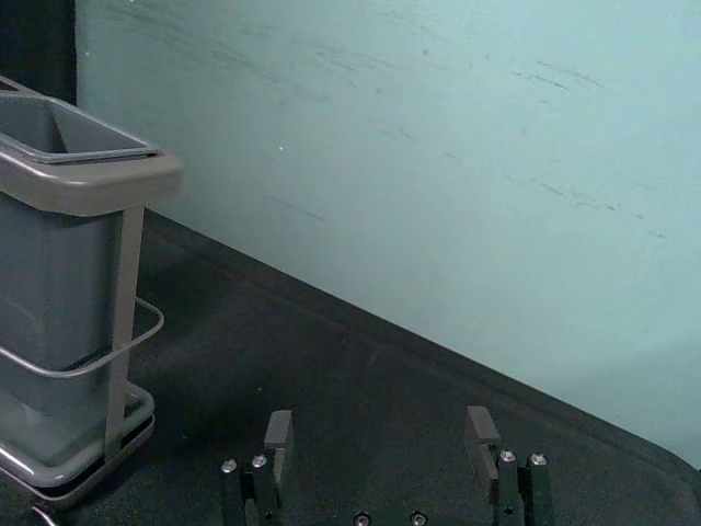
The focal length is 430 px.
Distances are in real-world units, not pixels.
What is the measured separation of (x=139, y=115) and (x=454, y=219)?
0.602 meters

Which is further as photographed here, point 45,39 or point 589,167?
point 45,39

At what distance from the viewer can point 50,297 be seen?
6.34 inches

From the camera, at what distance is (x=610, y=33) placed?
1.761 feet

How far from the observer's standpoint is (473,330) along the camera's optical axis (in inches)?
29.22

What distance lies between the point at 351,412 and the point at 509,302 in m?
0.471

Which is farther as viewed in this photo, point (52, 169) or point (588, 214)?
point (588, 214)

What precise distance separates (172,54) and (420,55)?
42.5 centimetres

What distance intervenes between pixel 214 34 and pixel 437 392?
0.657m

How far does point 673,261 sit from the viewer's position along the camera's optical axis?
0.604 m

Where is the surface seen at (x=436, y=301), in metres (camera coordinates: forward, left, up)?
(0.744, -0.149, -0.066)

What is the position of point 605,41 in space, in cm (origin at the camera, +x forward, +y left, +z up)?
(54.1, -32.3, 28.2)

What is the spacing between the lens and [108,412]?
8.00 inches

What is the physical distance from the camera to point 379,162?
2.261ft

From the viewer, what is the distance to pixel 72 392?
18.8 cm

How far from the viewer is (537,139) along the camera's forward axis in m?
0.606

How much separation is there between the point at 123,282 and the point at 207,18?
674 millimetres

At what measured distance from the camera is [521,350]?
0.727 m

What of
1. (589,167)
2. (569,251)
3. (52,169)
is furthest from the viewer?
(569,251)

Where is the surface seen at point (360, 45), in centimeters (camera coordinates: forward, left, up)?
(63.6, -1.6, 32.4)

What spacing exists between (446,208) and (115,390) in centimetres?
56.9

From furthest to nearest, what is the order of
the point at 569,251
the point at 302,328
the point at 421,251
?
the point at 421,251, the point at 569,251, the point at 302,328

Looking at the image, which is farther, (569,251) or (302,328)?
(569,251)
